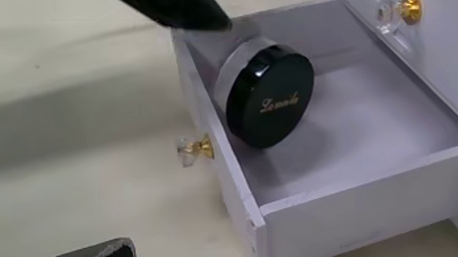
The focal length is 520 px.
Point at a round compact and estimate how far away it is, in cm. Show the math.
Pixel: (266, 79)
Opposite edges: (238, 135), (286, 46)
Span in the image = √((286 - 238)² + (135 - 46)²) = 101 px
Physical span ≈ 5.1 cm
Distance = focal length · physical span / span in the image = 520 · 5.1 / 101 = 26.3 cm
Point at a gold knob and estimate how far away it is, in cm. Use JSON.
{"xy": [412, 5], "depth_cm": 23.9}
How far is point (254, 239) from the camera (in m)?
0.22
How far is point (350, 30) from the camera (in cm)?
32.6
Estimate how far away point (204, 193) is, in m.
0.29
